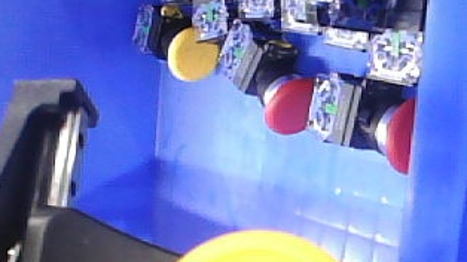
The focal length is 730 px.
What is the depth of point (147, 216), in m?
0.554
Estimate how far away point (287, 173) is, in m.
0.418
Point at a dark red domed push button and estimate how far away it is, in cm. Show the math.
Position in the image: (286, 109)
Edges: (282, 132), (293, 80)
Apparent span = √((293 − 282)² + (132 − 80)²) = 53 px
Actual span ≈ 2.9 cm
Distance from the camera = focal length × actual span ÷ apparent span = 730 × 2.9 ÷ 53 = 39.9 cm
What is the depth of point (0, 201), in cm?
16.8
